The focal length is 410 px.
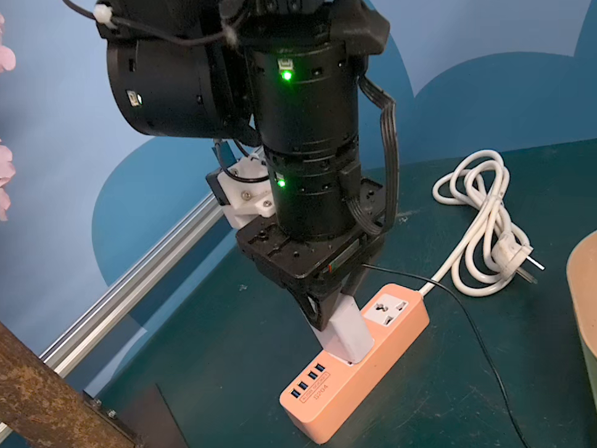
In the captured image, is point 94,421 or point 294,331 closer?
point 94,421

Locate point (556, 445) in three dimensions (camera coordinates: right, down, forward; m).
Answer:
(0.170, 0.136, 0.239)

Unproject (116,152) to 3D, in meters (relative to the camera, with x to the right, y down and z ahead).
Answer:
(-0.235, -0.079, 0.589)

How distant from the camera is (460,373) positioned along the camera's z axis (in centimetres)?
31.3

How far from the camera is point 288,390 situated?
33.8 cm

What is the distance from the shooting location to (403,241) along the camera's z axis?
0.488m

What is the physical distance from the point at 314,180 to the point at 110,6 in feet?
0.384

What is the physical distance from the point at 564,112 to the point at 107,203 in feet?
1.942

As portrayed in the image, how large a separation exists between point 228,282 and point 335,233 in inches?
14.64

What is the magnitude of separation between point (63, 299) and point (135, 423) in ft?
0.602

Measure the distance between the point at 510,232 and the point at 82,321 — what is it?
0.495 meters

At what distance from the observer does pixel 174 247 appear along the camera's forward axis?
0.601 meters

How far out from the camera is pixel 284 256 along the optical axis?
0.252 meters

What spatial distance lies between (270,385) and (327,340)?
94mm

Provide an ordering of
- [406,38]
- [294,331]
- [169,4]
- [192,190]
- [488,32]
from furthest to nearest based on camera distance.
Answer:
1. [192,190]
2. [406,38]
3. [488,32]
4. [294,331]
5. [169,4]

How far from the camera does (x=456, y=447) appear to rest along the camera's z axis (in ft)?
0.876

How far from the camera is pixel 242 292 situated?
551 mm

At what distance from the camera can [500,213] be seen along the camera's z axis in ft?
1.359

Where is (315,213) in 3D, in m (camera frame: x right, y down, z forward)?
(0.010, -0.003, 0.232)

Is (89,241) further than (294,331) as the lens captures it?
Yes

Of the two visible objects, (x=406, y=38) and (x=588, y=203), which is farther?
(x=406, y=38)

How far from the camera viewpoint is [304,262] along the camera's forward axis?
9.55 inches

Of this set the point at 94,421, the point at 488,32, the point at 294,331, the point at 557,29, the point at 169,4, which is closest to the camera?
the point at 169,4
